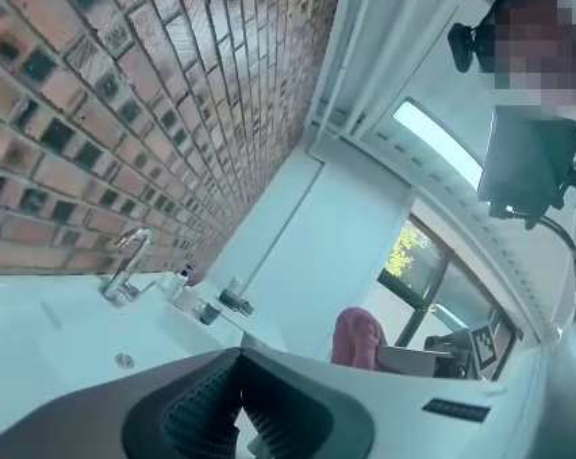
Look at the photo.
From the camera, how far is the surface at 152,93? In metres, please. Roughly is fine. 0.3 m.
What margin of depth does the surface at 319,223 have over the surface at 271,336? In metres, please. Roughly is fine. 0.6 m.
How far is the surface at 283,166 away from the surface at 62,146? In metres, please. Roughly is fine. 1.9 m.
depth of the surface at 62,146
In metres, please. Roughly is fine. 0.2 m.
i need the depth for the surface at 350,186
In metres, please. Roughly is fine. 2.1 m.
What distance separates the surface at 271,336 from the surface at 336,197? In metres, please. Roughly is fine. 1.4 m.
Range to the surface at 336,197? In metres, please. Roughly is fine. 2.1 m.
